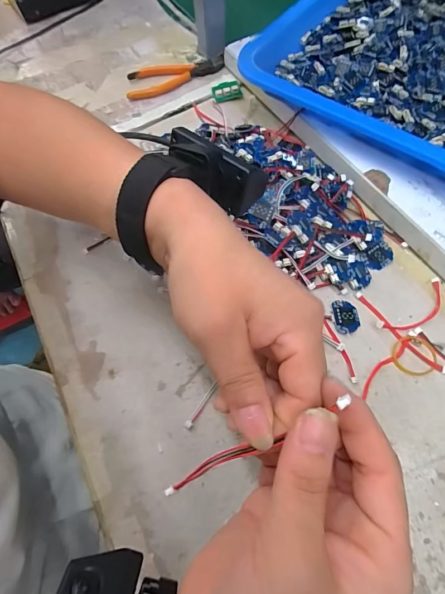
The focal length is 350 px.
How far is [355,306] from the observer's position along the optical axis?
0.304 metres

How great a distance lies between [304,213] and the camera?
313 mm

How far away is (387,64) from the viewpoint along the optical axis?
365mm

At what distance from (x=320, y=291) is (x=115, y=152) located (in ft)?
0.668

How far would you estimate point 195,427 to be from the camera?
27.0 cm

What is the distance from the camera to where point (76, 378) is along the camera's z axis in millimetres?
289

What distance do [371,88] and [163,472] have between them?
41.1 cm

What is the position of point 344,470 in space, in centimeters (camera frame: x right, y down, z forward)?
(5.5, 7.6, 16.2)

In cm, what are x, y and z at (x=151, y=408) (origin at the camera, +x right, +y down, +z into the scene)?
(-5.4, 8.5, 27.8)

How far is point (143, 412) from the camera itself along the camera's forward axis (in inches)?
10.88

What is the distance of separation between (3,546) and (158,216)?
206 millimetres

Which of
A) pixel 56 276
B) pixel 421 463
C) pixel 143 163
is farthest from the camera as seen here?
pixel 56 276

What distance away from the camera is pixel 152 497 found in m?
0.252

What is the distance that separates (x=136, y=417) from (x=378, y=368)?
0.193 meters

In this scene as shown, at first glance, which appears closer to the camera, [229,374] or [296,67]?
[229,374]

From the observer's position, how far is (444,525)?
24.1cm

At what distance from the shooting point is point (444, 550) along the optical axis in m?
0.235

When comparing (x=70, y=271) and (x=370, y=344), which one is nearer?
(x=370, y=344)

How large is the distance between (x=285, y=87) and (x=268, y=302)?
0.293m

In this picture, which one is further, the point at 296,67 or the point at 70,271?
the point at 296,67

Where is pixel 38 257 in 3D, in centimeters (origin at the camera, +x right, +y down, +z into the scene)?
(-17.9, -4.0, 33.8)

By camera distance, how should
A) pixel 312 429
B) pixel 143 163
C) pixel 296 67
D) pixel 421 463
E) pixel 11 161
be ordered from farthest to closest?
pixel 296 67 > pixel 421 463 > pixel 11 161 > pixel 143 163 > pixel 312 429

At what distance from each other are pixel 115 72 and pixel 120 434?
0.469 metres
